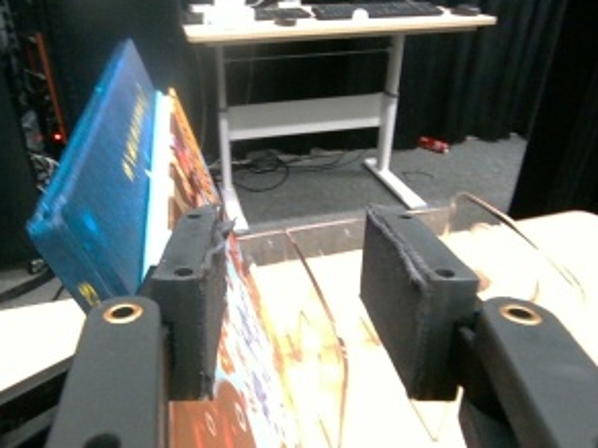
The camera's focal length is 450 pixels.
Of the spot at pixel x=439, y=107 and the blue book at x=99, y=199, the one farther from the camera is the spot at pixel x=439, y=107.
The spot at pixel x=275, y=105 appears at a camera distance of 1.9 metres.
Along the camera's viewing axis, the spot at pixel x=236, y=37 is 1.3 metres out.
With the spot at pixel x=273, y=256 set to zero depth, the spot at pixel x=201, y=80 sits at 1.4 metres.
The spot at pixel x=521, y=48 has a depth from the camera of 2.3 metres.
